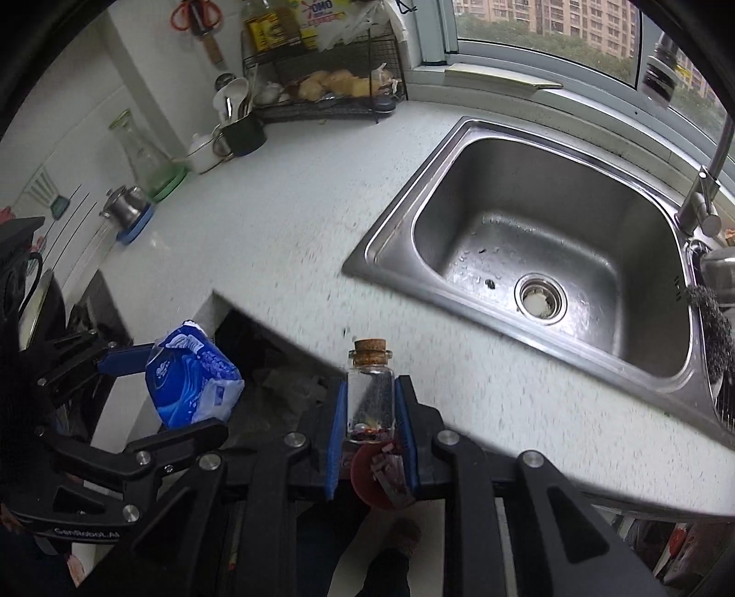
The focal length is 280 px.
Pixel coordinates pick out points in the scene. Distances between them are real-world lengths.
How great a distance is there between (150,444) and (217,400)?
0.037 m

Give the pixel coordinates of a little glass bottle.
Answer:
[370,395]

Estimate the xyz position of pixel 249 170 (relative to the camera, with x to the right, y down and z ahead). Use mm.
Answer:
(-224, -268, 441)

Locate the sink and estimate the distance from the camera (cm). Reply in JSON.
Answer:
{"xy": [541, 257], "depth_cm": 44.5}

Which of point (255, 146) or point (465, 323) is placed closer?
point (465, 323)

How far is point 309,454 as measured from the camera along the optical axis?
0.217ft

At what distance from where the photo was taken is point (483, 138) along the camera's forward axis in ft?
1.214

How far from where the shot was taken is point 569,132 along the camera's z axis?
1.153ft

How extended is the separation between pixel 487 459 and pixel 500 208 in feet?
1.756

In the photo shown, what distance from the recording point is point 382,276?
258 mm

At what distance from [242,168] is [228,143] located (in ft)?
0.290

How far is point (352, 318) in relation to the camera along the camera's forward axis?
9.73 inches

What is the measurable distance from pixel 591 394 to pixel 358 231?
0.926ft

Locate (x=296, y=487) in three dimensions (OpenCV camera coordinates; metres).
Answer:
(-0.017, 0.042, 0.056)

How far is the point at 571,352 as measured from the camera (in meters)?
0.185

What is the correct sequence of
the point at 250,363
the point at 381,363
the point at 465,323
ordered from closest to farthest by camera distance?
the point at 381,363 → the point at 465,323 → the point at 250,363

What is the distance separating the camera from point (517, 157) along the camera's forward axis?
14.90 inches

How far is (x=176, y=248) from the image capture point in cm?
37.7

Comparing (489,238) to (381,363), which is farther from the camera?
(489,238)
